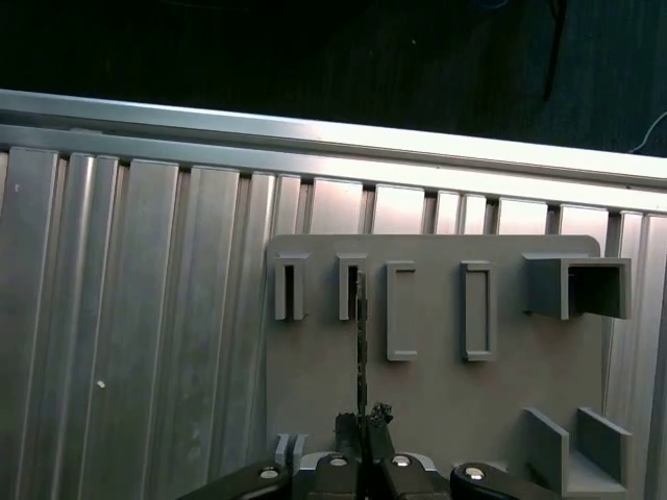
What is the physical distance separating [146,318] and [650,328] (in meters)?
0.32

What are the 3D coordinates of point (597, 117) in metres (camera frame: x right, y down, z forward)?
(0.693, -0.362, 1.066)

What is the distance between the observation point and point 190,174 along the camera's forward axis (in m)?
0.26

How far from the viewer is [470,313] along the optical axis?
0.802ft

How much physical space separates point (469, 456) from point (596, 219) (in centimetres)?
17.0

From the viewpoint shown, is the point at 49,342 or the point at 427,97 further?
the point at 427,97

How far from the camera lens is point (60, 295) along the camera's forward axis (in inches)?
10.23

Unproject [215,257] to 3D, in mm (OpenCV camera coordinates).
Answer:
(-73, 1, 260)

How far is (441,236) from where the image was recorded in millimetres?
255

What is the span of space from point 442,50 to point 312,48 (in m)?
0.34

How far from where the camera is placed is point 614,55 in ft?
3.54

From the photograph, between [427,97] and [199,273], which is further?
[427,97]

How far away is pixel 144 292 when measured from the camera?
0.26m

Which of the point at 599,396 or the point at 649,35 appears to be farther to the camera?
the point at 649,35

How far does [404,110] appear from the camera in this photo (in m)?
1.06

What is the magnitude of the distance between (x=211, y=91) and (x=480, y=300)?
1016 millimetres

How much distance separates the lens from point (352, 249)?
10.01 inches

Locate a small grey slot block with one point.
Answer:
(351, 289)
